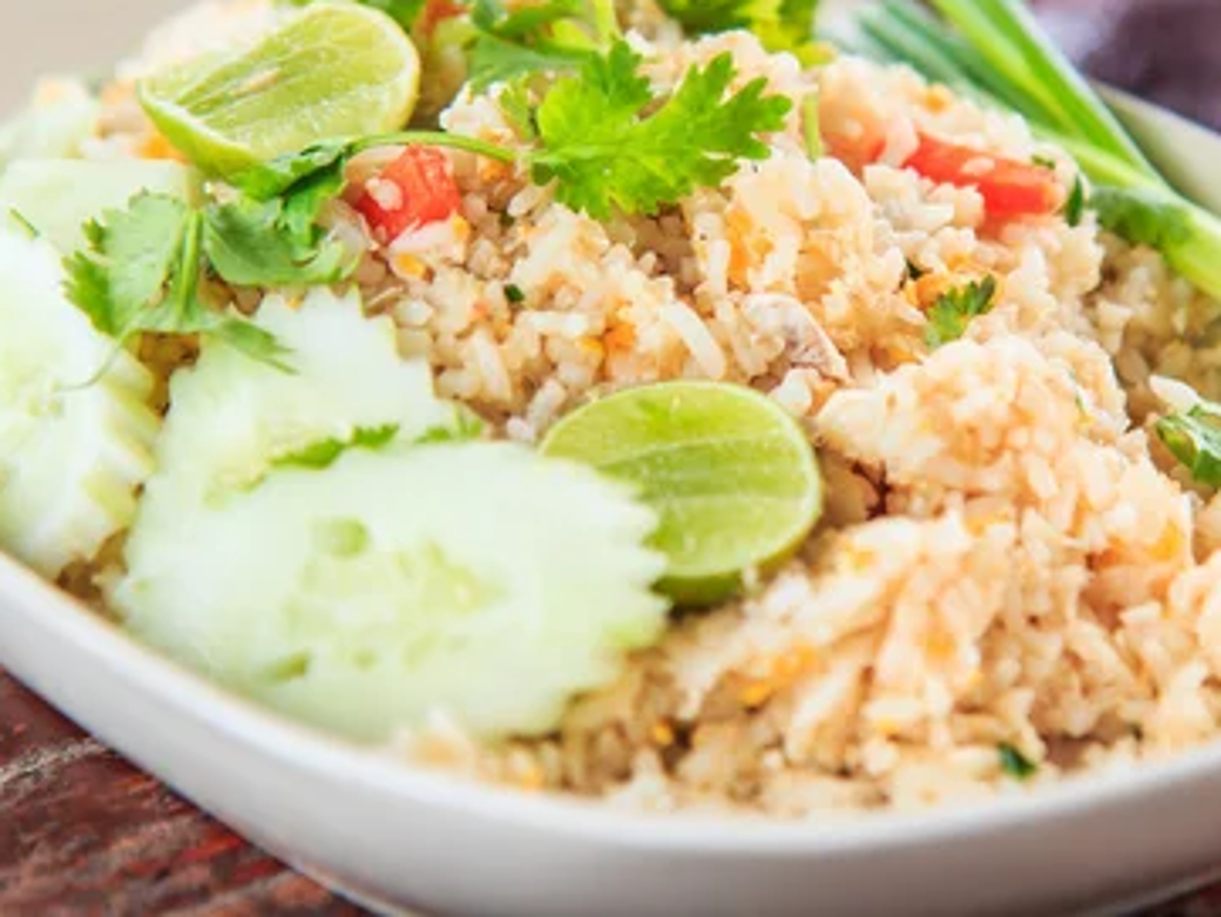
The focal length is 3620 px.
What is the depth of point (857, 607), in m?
0.415
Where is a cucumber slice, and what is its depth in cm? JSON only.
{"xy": [404, 587], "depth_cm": 41.1}
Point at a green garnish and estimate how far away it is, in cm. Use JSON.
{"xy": [1192, 235], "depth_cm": 50.5}
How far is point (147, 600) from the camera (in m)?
0.425
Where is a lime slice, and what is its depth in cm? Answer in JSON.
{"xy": [705, 478], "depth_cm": 43.2}
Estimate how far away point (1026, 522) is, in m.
0.432
